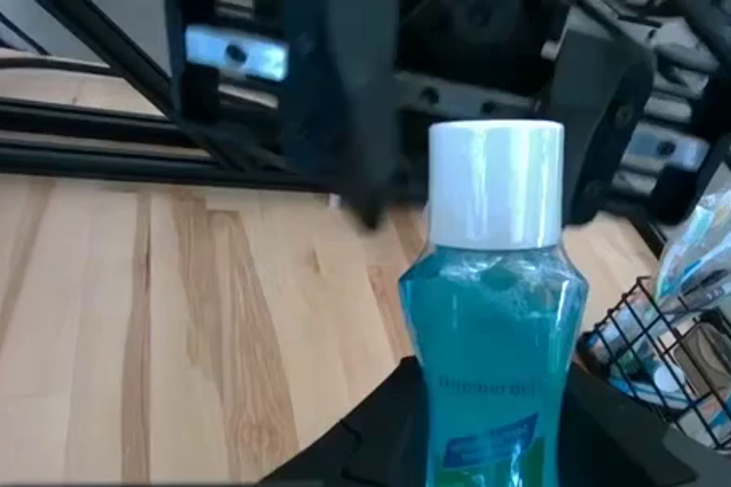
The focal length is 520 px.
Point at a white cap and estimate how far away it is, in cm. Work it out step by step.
Position in the image: (497, 182)
Edges: (429, 184), (561, 184)
Span in the image = 561 − 429 = 132 px
Real span ≈ 2.3 cm
Depth = focal length × real span ÷ span in the image = 520 × 2.3 ÷ 132 = 9.1 cm
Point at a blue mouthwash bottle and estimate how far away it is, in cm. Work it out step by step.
Position in the image: (490, 378)
Edges: (415, 348), (572, 348)
Span in the image = 572 − 415 = 157 px
Real span ≈ 2.8 cm
Depth = focal length × real span ÷ span in the image = 520 × 2.8 ÷ 157 = 9.3 cm
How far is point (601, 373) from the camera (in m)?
0.489
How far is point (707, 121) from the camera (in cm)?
17.3
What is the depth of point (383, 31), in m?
0.135
